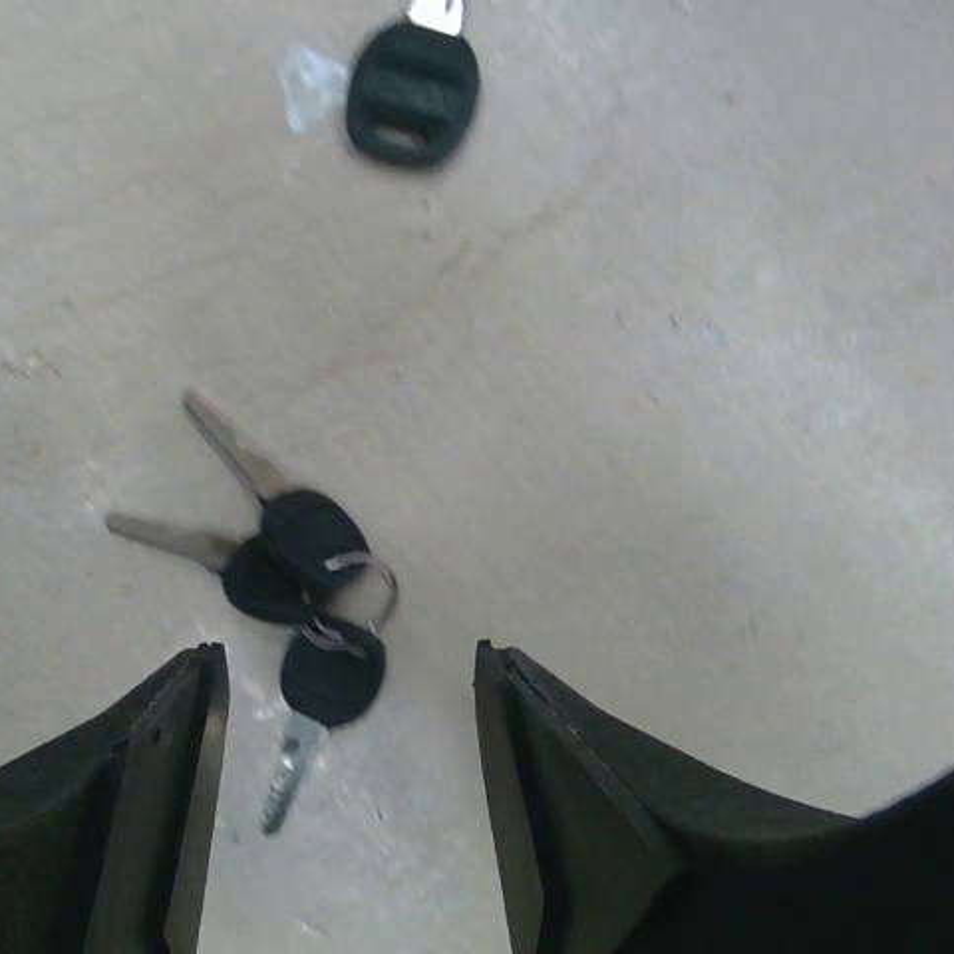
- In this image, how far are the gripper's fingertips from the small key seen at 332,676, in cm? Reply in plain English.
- From the fingertips, the distance to the small key seen at 332,676 comes to 4.5 cm.
